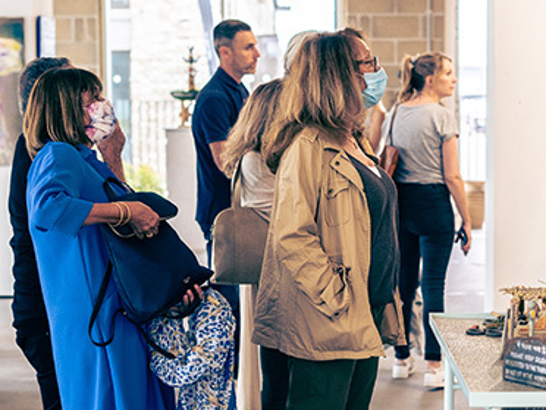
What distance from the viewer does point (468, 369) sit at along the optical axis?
2787 mm

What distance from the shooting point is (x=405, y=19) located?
13657 mm

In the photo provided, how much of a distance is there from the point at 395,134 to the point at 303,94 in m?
2.81

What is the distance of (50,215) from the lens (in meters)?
3.10

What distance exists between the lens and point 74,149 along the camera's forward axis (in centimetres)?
322

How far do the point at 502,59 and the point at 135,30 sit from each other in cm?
769

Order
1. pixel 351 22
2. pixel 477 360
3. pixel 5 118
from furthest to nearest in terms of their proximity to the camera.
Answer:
pixel 351 22 > pixel 5 118 > pixel 477 360

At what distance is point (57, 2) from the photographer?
1359 cm

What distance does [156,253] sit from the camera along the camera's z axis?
10.4ft

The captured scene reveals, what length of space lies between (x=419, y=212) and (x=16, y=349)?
9.22 ft

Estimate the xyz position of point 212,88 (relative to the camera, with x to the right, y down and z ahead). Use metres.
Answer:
(-0.23, -0.44, 4.76)

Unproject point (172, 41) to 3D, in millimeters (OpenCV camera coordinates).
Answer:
(-1114, -1814, 14145)

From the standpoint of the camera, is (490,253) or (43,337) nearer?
(43,337)

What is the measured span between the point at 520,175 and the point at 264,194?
11.5 feet

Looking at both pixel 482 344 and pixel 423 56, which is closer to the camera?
pixel 482 344

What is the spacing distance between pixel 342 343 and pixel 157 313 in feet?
1.58

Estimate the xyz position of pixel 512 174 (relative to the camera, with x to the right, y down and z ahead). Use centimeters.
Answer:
(136, -18, 698)

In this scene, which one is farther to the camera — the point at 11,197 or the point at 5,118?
the point at 5,118

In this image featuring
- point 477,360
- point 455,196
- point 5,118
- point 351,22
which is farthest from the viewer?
point 351,22

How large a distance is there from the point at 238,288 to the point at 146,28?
9.76 m

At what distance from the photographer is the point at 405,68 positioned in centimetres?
625

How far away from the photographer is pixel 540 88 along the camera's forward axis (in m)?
6.96

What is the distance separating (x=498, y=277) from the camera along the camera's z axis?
700 centimetres
